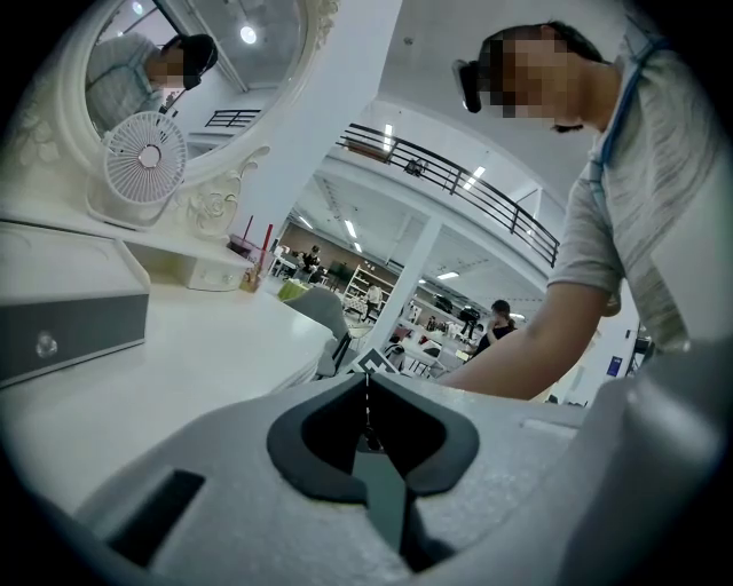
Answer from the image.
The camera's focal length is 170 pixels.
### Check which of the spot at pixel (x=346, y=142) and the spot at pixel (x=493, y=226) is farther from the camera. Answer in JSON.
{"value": "spot at pixel (x=346, y=142)"}

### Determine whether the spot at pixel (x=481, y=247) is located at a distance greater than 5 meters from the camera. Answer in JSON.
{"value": false}

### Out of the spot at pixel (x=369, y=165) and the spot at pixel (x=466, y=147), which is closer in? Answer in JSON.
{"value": "spot at pixel (x=369, y=165)"}

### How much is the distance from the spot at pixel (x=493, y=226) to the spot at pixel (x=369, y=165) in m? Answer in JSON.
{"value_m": 2.25}

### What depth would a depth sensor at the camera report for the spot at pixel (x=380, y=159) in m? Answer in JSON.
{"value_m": 2.66}

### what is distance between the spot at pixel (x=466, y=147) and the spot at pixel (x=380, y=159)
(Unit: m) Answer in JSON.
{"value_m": 2.33}

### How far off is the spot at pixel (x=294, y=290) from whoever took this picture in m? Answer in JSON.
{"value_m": 2.81}

